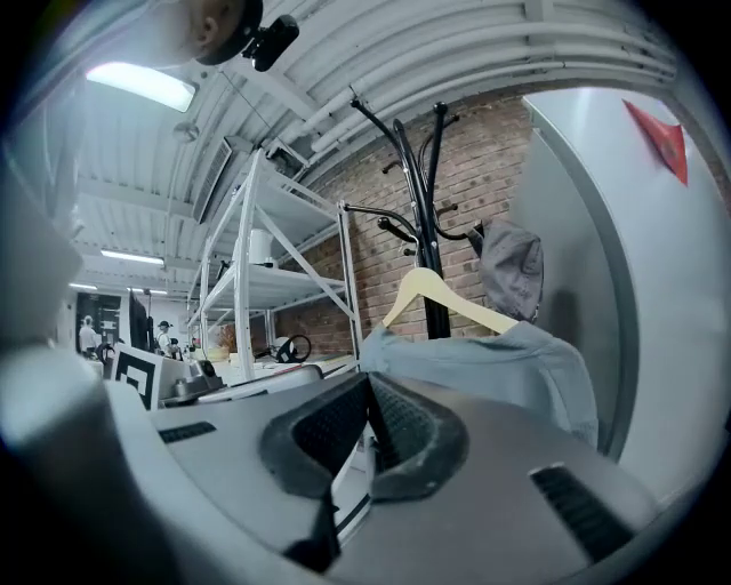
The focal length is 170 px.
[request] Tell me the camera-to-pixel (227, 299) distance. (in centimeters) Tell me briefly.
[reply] I'd estimate 84 cm.
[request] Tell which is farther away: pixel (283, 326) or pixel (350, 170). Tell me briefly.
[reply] Pixel (283, 326) is deeper.
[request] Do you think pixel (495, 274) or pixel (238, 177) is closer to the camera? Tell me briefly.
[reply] Looks like pixel (495, 274).
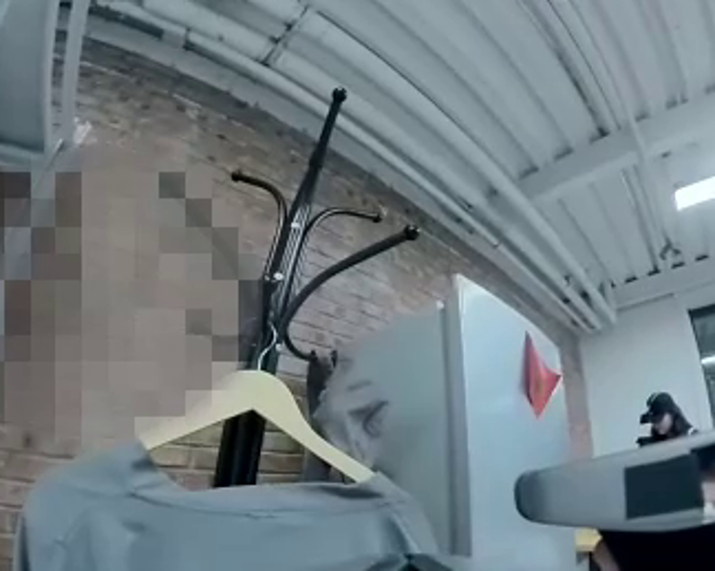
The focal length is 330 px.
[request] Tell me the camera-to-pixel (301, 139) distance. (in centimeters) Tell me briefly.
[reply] I'd estimate 148 cm.
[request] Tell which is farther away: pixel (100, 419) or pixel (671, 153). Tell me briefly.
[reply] Pixel (671, 153) is deeper.
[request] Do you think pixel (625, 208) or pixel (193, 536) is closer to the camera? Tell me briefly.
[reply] Looks like pixel (193, 536).
